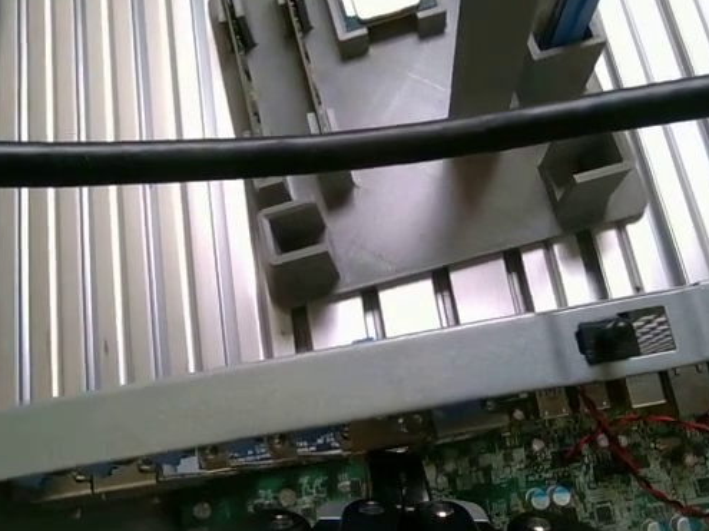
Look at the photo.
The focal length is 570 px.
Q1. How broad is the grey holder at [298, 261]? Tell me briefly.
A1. 33 millimeters or so.

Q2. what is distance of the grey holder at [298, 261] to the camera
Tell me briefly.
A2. It's 276 millimeters away.

